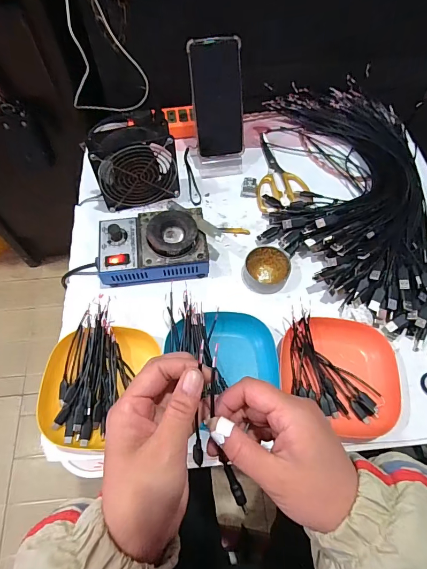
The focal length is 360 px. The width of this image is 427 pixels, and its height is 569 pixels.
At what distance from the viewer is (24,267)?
1107mm

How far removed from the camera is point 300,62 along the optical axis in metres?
0.634

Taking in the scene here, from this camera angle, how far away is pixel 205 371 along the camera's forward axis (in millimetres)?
263

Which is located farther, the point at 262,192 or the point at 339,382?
the point at 262,192

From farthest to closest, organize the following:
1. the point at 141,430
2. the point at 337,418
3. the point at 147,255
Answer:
the point at 147,255 > the point at 337,418 > the point at 141,430

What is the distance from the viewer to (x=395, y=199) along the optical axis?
1.756 ft

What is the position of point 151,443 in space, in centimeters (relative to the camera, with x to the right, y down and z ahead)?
(-4.1, 10.5, 23.7)

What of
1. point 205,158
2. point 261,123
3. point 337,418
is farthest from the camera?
point 261,123

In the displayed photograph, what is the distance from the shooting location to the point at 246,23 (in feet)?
1.923

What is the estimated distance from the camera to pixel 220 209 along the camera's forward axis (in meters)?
0.577

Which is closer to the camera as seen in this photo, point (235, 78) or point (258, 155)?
point (235, 78)

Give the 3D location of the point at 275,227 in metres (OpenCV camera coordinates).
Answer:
(0.094, -0.087, 0.540)

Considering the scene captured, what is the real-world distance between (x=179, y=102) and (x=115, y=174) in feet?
0.662

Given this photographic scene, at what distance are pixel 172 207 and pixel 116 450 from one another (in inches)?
14.17

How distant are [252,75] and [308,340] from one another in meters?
0.471

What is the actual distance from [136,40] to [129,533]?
24.47 inches

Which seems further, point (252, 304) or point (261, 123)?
point (261, 123)

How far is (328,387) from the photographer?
438mm

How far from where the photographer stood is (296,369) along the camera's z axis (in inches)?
17.54

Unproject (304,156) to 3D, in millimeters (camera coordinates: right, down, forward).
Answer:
(160, -225, 629)

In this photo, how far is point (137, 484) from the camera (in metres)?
0.224

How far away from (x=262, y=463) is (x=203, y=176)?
0.481 m

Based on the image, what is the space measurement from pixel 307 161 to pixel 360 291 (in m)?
0.271
